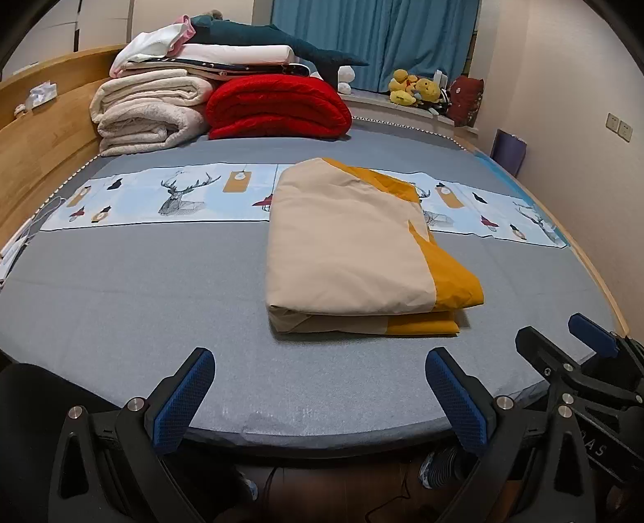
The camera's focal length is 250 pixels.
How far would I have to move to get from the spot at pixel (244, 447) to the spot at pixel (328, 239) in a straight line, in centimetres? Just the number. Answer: 28.0
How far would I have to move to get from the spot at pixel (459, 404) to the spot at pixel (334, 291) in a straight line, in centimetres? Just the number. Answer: 21.2
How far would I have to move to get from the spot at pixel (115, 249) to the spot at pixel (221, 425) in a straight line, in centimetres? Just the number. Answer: 40.8
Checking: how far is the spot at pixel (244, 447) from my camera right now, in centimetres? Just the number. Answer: 21.3
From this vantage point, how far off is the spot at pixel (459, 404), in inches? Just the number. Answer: 2.9
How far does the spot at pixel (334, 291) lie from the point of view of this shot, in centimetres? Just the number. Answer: 28.1
